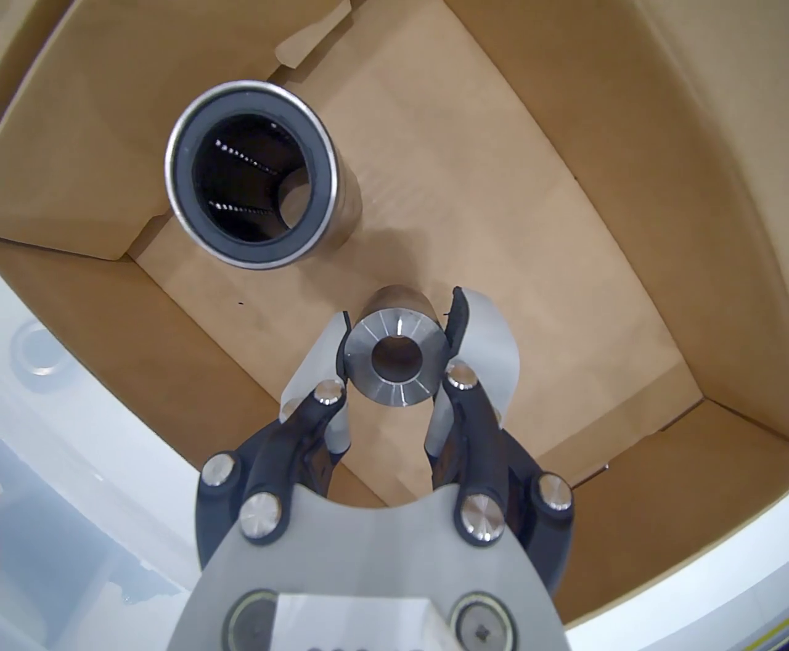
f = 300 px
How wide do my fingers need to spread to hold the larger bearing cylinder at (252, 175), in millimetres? 49 millimetres
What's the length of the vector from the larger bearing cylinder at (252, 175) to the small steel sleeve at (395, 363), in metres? 0.089 metres
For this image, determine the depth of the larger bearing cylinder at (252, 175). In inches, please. 4.4 inches
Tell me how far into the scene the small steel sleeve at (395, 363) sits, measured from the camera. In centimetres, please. 10.9 centimetres
